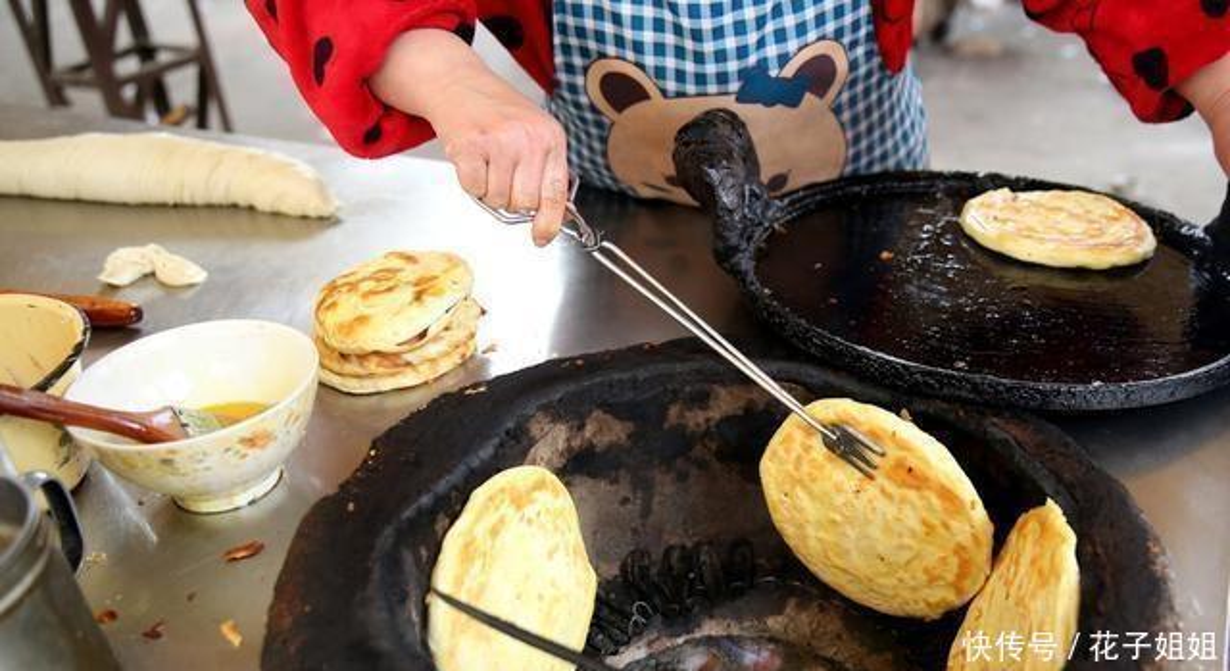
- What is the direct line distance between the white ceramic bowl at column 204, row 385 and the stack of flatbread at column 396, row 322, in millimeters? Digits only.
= 125
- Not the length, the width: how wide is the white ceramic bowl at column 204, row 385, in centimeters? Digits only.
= 14.9
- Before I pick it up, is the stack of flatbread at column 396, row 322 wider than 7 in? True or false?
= false
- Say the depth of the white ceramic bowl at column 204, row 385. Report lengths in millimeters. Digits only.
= 839
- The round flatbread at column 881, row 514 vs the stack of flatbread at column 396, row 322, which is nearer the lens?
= round flatbread
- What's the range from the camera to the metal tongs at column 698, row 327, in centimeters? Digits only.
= 78.5
